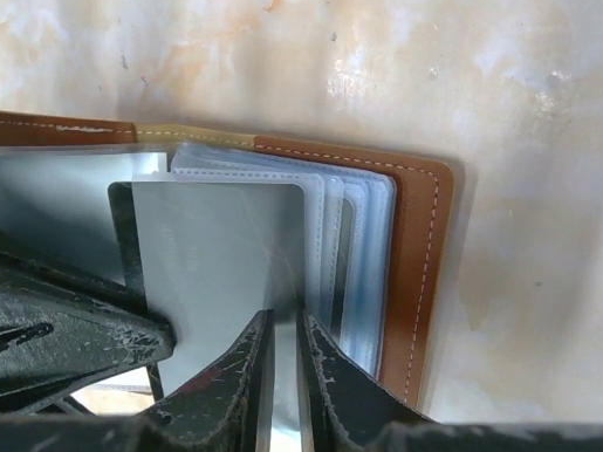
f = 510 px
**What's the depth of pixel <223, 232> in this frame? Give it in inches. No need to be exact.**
6 in

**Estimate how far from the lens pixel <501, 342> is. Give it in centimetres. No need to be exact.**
13 cm

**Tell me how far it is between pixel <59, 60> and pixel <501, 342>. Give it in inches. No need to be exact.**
8 in

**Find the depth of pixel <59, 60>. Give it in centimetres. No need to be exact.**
21 cm

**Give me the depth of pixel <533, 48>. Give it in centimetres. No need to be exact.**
11 cm

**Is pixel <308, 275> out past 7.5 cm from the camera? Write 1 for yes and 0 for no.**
1

